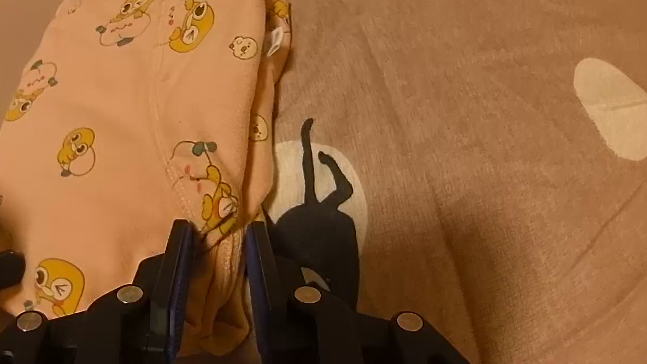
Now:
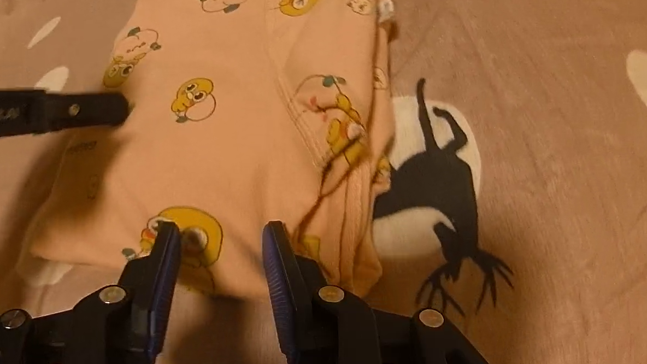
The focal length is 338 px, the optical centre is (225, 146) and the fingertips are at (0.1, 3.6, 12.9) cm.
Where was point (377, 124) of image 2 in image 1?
[254, 181]
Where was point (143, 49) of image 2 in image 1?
[42, 84]
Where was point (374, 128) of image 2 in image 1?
[251, 187]
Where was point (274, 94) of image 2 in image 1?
[151, 150]
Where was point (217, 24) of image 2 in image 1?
[110, 60]
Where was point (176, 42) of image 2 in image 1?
[73, 79]
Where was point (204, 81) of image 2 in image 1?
[86, 132]
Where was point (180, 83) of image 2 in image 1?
[67, 132]
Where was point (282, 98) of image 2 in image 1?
[159, 158]
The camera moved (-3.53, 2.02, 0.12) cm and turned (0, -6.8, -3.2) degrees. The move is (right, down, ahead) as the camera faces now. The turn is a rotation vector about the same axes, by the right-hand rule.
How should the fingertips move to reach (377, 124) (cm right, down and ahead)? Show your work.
In image 1: (254, 181)
Lens distortion: too large to triangulate
Estimated depth ≈ 11.8 cm
Right of the camera ≈ 5.8 cm
Down from the camera ≈ -0.8 cm
Offset = (right, down, depth) - fingertips = (5.8, -0.8, 11.8) - (0.1, 3.6, 12.9) = (5.7, -4.4, -1.1) cm
Is that point where the fingertips would close? no
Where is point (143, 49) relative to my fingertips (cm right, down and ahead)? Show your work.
In image 1: (42, 84)
Lens distortion: too large to triangulate
Estimated depth ≈ 19.5 cm
Right of the camera ≈ -4.9 cm
Down from the camera ≈ -5.9 cm
Offset = (right, down, depth) - fingertips = (-4.9, -5.9, 19.5) - (0.1, 3.6, 12.9) = (-5.0, -9.5, 6.6) cm
Is that point where the fingertips would close? no
